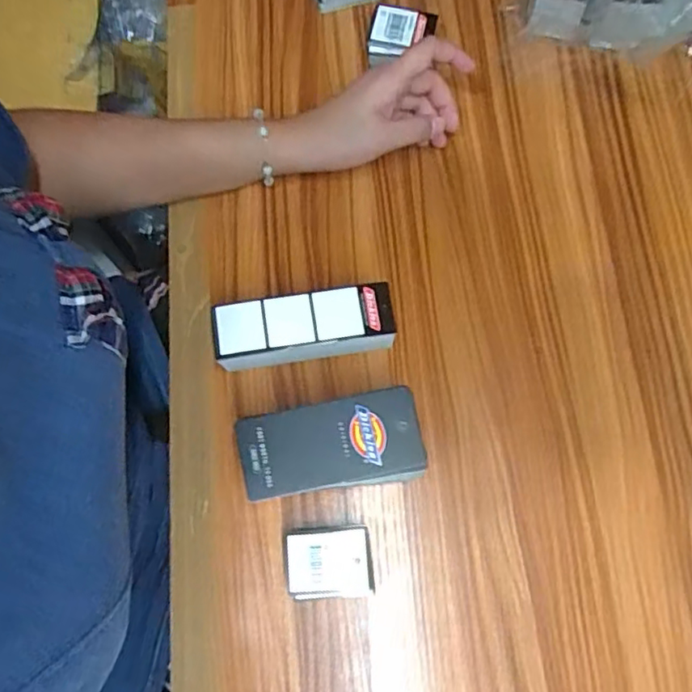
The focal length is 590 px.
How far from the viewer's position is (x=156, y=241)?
0.73m

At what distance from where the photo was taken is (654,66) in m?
0.51

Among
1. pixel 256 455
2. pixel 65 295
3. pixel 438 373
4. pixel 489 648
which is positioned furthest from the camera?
pixel 438 373

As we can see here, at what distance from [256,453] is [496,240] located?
25.9cm

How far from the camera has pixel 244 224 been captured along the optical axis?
47.4cm

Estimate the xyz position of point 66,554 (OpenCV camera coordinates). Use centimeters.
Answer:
(-12.4, 9.3, 25.3)

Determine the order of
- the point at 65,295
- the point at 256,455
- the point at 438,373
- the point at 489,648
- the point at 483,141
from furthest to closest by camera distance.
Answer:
the point at 483,141 > the point at 438,373 > the point at 489,648 > the point at 256,455 > the point at 65,295

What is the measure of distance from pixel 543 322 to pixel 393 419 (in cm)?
17.0

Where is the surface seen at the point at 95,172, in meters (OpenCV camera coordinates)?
(-0.176, -0.121, 0.413)

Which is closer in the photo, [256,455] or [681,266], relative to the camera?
[256,455]

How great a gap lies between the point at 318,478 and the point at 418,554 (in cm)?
10.6

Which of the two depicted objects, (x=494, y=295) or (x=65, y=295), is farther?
(x=494, y=295)

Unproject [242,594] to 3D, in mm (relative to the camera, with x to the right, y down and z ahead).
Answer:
(-69, 166, 386)

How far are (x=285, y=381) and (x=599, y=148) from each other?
1.051ft

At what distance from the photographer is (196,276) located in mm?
453

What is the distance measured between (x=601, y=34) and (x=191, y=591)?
0.53 metres

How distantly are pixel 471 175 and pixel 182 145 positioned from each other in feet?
0.75

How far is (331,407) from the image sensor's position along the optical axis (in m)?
0.36

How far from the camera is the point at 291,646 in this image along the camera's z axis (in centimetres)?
38.0

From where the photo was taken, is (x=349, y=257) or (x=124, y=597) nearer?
(x=124, y=597)

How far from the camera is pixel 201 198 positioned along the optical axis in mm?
466

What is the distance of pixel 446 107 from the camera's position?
1.556 ft

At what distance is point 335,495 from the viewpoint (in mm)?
411
